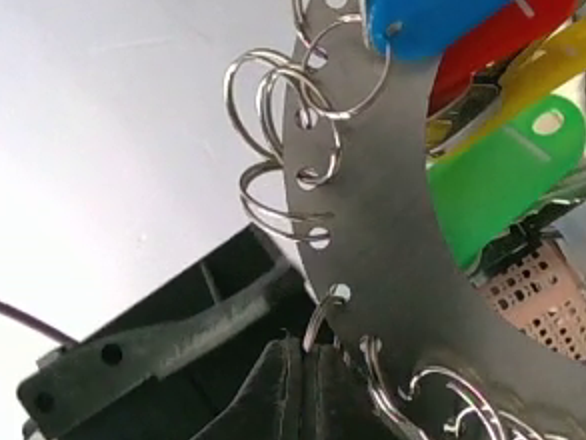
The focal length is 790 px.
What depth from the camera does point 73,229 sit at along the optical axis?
2.802 feet

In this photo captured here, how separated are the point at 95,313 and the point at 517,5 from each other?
82.0 centimetres

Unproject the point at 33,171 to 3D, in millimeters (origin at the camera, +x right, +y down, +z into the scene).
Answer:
(-266, -50, 816)

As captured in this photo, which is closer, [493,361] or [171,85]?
[493,361]

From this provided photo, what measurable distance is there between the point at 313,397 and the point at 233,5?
718 millimetres

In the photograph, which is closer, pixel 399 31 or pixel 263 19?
pixel 399 31

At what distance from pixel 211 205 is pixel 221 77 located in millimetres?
144

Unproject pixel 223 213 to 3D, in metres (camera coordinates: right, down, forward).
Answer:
(-0.077, -0.007, 0.883)

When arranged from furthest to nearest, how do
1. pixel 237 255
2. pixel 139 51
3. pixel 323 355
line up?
1. pixel 139 51
2. pixel 237 255
3. pixel 323 355

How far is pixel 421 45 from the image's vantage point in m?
0.142

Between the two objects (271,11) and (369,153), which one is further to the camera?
(271,11)

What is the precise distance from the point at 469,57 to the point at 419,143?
0.019m

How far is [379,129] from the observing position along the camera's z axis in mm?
148

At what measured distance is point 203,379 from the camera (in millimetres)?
254

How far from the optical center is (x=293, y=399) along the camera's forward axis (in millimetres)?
107

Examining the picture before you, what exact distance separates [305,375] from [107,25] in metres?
0.705

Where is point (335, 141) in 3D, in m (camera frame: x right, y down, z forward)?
(0.008, -0.015, 0.149)

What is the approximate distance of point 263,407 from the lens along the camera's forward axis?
10.4 centimetres

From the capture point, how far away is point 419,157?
14.6cm

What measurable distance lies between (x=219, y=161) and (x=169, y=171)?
54 mm

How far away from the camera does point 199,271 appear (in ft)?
0.872

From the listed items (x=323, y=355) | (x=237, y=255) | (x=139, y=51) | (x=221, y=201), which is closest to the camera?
(x=323, y=355)

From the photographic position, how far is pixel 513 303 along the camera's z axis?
981mm
